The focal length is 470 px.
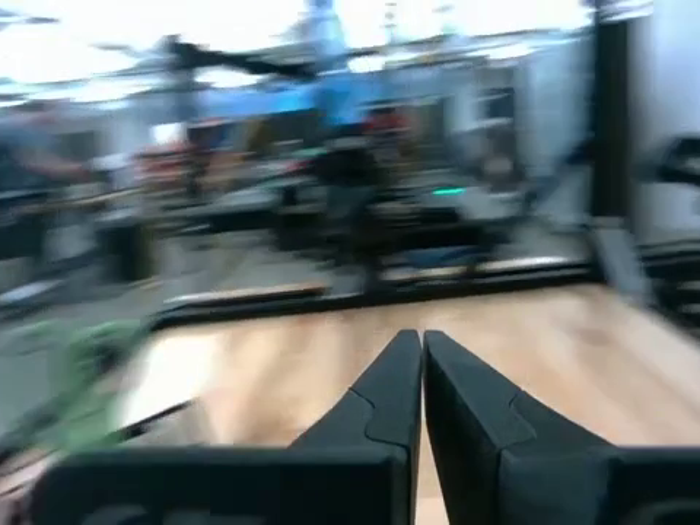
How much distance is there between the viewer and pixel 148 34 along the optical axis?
2995 mm

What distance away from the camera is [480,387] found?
2.94 inches

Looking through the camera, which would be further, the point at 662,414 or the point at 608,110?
the point at 608,110

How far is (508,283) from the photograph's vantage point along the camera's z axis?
631mm

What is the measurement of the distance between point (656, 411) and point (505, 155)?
8.706 ft

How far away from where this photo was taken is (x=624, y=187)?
66.8 centimetres

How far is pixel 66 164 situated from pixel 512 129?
278.3 cm

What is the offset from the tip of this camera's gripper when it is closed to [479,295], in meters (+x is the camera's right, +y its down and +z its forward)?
(0.155, 0.026, 0.510)

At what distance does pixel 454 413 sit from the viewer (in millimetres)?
74

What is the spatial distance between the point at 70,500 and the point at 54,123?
3621mm

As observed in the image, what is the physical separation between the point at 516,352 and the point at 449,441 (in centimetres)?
42.7

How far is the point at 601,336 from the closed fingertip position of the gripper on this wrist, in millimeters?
445

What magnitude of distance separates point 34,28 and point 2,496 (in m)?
3.48

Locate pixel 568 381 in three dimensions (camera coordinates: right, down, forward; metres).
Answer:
(0.196, 0.106, 0.413)

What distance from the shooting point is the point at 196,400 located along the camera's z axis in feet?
1.54

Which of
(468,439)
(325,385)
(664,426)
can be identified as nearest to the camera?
(468,439)

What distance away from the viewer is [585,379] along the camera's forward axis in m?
0.41

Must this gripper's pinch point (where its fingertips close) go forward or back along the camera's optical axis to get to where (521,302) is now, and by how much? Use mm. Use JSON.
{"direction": "forward", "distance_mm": 467}

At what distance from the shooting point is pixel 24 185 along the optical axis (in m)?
3.04

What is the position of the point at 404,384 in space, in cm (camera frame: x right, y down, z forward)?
(0.9, 2.0, 7.7)

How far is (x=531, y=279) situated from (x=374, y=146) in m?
0.28

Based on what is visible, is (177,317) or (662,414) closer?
(662,414)

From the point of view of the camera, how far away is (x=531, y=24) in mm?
2684

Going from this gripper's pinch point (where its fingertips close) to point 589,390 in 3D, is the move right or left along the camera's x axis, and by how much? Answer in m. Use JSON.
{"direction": "right", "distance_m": 0.191}

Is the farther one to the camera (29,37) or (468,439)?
(29,37)

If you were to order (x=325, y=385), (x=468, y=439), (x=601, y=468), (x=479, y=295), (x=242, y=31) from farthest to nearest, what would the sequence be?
(x=242, y=31), (x=479, y=295), (x=325, y=385), (x=468, y=439), (x=601, y=468)

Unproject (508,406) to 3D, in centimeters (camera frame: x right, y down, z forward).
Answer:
(2.3, 2.1, 6.8)
